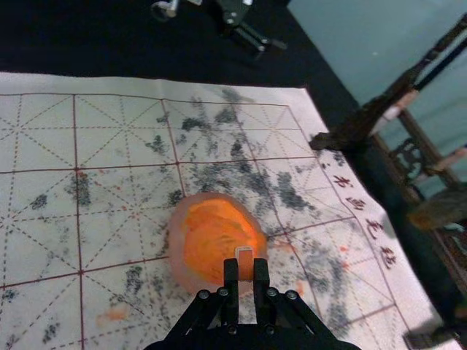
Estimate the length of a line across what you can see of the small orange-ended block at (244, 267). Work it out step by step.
Real size ≈ 1.8 cm
Opposite edges: (244, 246), (244, 281)
Size in the image = 281 − 246 = 35 px
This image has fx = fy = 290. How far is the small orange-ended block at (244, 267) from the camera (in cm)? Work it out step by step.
Distance = focal length × real size ÷ size in the image = 290 × 1.8 ÷ 35 = 14.9 cm
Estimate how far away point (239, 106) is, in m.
0.41
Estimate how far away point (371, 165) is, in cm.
42.4
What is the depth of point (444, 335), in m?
0.26
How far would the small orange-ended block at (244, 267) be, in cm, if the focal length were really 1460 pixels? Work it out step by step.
Distance = focal length × real size ÷ size in the image = 1460 × 1.8 ÷ 35 = 75.1 cm
